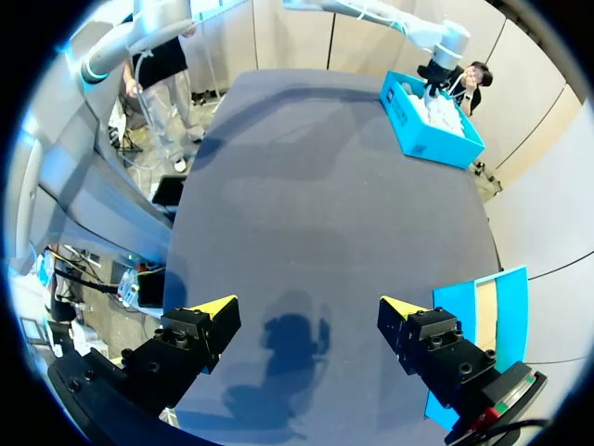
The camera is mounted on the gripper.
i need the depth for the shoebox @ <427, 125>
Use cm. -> 41.0 cm.
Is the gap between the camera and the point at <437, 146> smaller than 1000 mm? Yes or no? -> Yes.
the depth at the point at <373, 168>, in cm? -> 50.5 cm.
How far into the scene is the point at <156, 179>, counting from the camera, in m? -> 1.346 m.
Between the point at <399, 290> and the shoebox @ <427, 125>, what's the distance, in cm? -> 43.6 cm.
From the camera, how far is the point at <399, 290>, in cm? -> 39.1 cm.
